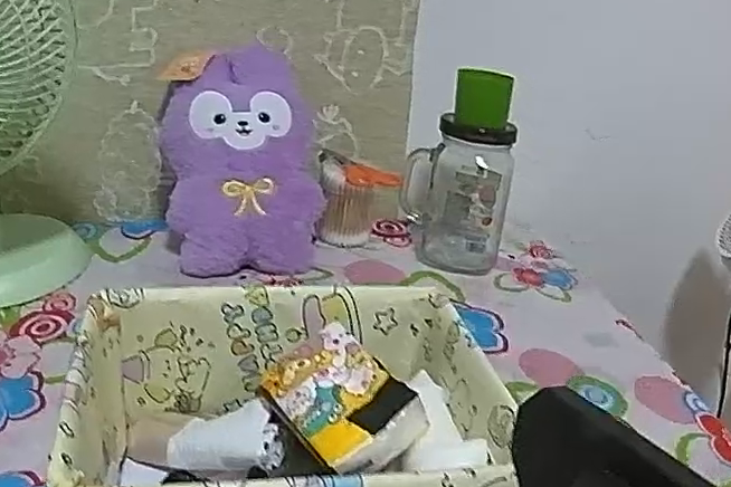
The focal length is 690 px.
- Shifting my gaze from the purple plush to the green lid in this shot, do my eyes move right or left?
= right
- To shift the view from the purple plush toward the green lid, should the camera pan right or left?
= right
